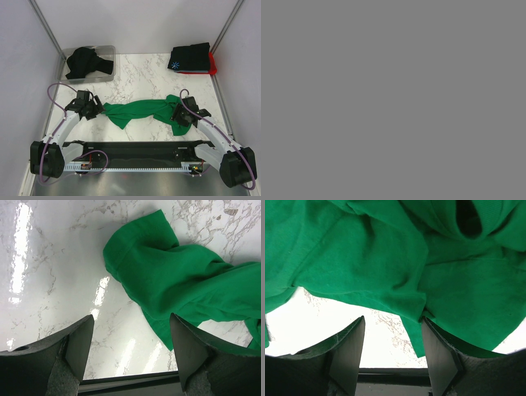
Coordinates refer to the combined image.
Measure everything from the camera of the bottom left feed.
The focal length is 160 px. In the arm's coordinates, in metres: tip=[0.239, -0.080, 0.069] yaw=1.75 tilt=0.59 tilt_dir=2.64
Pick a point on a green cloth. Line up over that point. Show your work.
Green cloth: pixel (171, 277)
Spot straight below the gripper: (112, 294)
Offset right in the image ≈ 0.061 m
Offset up in the image ≈ 0.024 m
Image right, in the arm's axes = (cos(yaw), sin(yaw)) = (cos(1.75), sin(1.75)) = (-0.178, 0.984)
Image up, in the arm's axes = (-sin(yaw), cos(yaw)) = (-0.984, -0.178)
Move = offset right × image right + offset up × image up = 0.061 × (-0.178, 0.984) + 0.024 × (-0.984, -0.178) = (-0.034, 0.056) m
Target = tip + move = (0.239, -0.080) + (-0.034, 0.056) = (0.205, -0.024) m
Distance to move = √((-0.034)² + 0.056²) = 0.066 m
Lined up before moving (within 0.02 m)? 0.066 ≥ 0.02, so no
